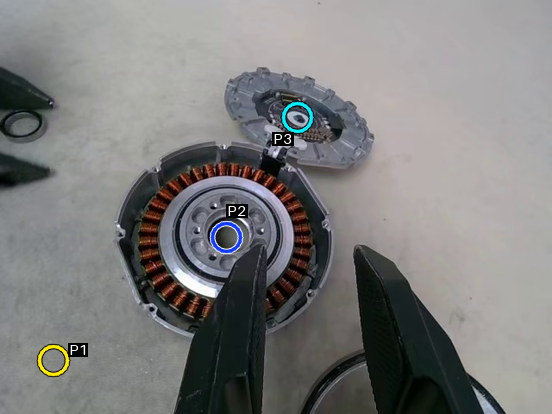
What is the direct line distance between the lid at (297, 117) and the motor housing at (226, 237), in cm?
roughly 7.9 cm
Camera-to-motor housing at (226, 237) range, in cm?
roughly 13.4 cm
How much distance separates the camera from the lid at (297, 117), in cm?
roughly 17.7 cm
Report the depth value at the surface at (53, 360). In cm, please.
roughly 11.3 cm
